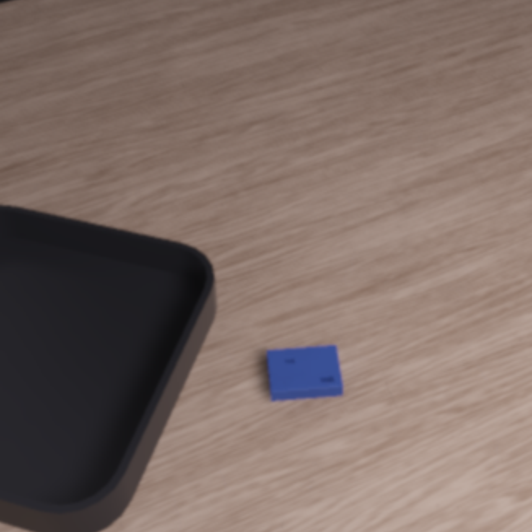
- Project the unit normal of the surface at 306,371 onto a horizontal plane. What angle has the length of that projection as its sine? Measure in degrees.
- 0°.
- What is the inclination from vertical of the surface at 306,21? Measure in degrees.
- 90°.
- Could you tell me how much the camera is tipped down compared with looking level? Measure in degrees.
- 47°.
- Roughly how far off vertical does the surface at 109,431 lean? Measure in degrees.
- 90°.
